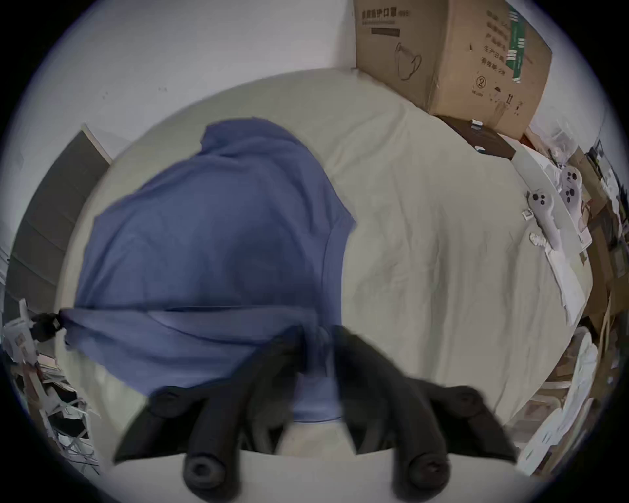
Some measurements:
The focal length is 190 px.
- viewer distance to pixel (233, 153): 24.8 centimeters
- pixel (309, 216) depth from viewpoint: 20.0 centimeters
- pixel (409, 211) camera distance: 19.6 centimeters
